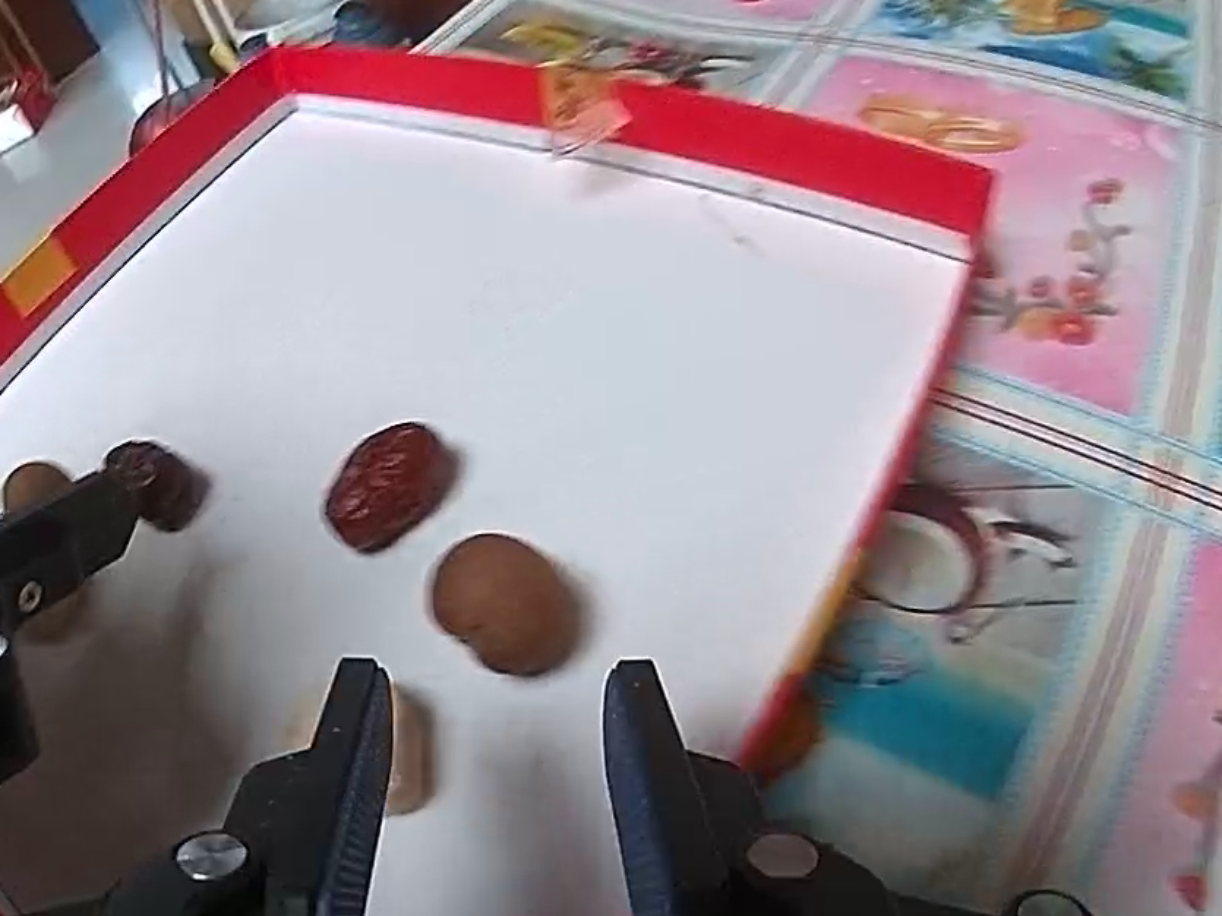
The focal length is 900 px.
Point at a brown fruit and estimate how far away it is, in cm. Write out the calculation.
Position in the image: (502, 600)
Edge pixels: (447, 554), (569, 656)
Size in pixels = √((569 - 447)² + (656 - 554)²) = 159 px
Physical size ≈ 2.9 cm
Distance from the camera = focal length · physical size / size in pixels = 900 · 2.9 / 159 = 16.4 cm
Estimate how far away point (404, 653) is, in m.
0.175
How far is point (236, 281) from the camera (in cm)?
26.8
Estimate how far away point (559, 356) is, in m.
0.214
